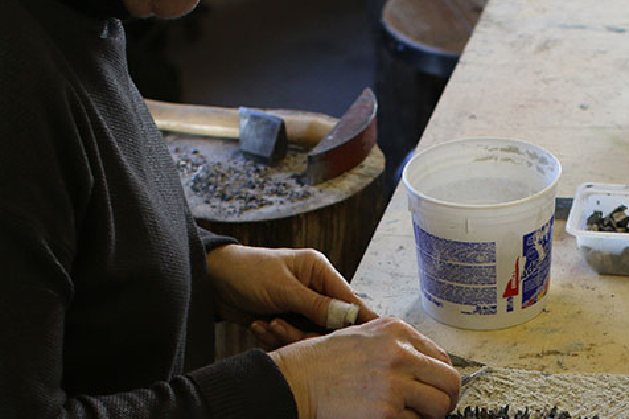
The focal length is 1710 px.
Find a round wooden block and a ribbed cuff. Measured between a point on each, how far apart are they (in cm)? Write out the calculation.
Round wooden block: at (282, 200), depth: about 178.5 cm
Ribbed cuff: at (250, 410), depth: about 116.3 cm
Offset in the image plane: about 23.6 cm
Depth offset = 178.5 - 116.3 = 62.2 cm
Straight-line distance = sqrt(offset in the image plane^2 + depth offset^2) = sqrt(23.6^2 + 62.2^2) = 66.5 cm
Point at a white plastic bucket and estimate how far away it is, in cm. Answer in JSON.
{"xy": [482, 229], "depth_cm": 131.8}
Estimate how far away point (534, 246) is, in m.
1.344
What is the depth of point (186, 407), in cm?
115.0
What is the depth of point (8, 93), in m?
1.058
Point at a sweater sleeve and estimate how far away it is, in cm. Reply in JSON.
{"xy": [19, 409], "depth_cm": 106.5}
